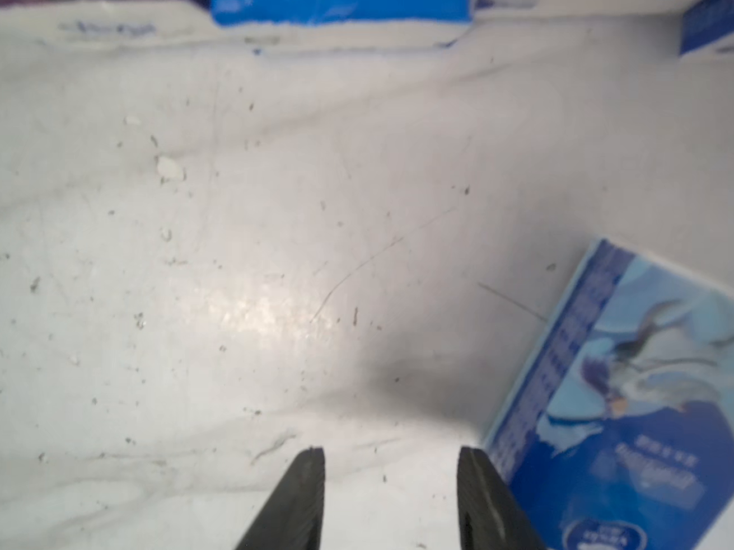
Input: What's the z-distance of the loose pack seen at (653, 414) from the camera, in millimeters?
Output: approximately 82 millimeters
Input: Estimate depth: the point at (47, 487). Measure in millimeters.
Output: approximately 152 millimeters
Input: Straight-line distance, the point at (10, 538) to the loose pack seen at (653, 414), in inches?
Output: approximately 9.0 inches
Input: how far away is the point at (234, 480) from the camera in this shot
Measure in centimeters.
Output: approximately 14.0 centimeters
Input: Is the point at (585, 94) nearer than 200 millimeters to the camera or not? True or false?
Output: true
